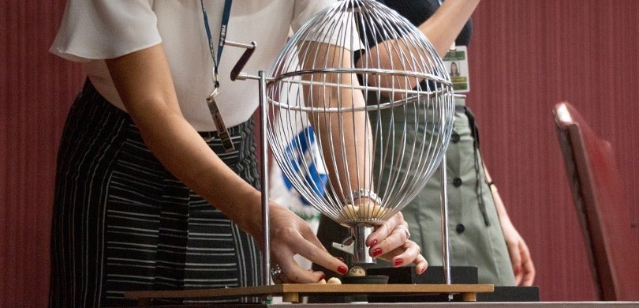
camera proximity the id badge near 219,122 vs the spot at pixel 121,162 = The id badge near 219,122.
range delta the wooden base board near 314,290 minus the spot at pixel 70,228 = -0.70 m.
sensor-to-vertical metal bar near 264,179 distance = 1.83 m.
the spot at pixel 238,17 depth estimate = 2.35 m.
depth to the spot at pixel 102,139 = 2.43 m.
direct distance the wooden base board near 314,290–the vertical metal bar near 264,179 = 0.19 m.
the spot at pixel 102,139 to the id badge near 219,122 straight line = 0.48 m.
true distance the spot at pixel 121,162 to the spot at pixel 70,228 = 0.14 m.
